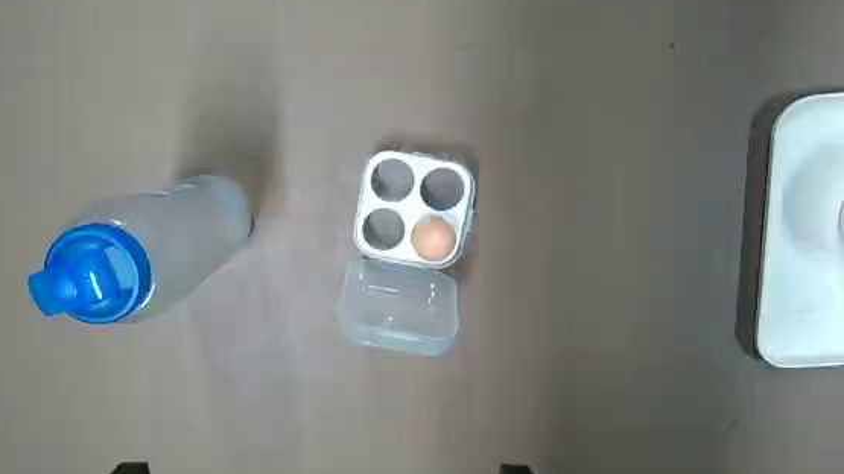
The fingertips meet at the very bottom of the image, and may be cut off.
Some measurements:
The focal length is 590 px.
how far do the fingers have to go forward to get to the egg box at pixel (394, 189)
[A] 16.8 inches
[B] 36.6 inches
A
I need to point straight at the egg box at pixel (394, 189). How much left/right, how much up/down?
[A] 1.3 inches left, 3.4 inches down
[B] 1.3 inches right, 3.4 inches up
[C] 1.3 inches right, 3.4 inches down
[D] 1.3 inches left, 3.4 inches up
B
